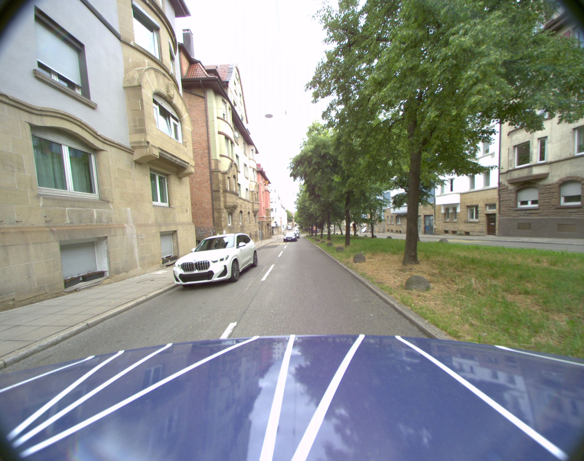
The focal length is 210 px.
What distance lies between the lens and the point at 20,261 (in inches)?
189

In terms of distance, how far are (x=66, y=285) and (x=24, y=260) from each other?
1412 millimetres

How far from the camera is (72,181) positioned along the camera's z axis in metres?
6.67

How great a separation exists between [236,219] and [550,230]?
25.8 metres

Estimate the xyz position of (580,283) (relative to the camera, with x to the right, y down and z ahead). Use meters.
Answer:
(6.19, 1.09, 4.42)

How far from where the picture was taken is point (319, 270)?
8754mm

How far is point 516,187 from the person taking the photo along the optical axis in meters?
17.1

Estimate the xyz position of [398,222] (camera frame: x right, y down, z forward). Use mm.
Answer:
(19561, -1994, 37934)

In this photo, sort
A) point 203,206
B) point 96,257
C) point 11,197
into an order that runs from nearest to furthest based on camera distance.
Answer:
point 11,197
point 96,257
point 203,206

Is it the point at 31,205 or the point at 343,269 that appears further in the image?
the point at 343,269

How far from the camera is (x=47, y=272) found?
5.31 meters

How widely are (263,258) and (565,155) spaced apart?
21.5 m

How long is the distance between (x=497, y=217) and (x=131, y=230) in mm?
27294

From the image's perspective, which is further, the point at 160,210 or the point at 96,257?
the point at 160,210

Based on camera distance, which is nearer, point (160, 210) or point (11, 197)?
point (11, 197)

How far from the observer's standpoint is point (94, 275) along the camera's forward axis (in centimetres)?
692

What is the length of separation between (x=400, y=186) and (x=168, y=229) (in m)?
15.1

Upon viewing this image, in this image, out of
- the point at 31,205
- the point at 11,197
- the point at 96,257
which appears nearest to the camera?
the point at 11,197

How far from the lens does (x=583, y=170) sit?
42.9 feet

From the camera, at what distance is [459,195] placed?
22.8 m

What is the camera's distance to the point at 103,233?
690 centimetres

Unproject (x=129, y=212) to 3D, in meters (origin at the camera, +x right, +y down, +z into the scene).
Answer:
(-6.49, -0.81, 8.13)

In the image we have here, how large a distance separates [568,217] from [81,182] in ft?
87.9
